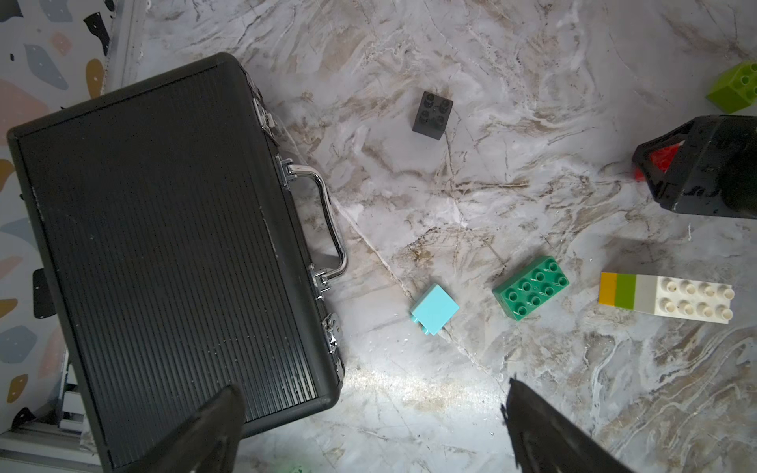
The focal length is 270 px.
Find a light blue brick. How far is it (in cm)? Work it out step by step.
Pixel: (435, 308)
Endpoints: (420, 323), (448, 295)
Size in the image = sqrt((448 - 420)^2 + (323 - 295)^2) = 40 px
True size ≈ 3.9 cm
Distance from the camera = focal length * true size / size in the image = 270 * 3.9 / 40 = 26.3 cm
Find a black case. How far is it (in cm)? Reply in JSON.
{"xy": [153, 173], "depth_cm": 22.2}
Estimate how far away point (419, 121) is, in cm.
27.1
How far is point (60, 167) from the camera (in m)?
0.221
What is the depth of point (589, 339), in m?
0.283
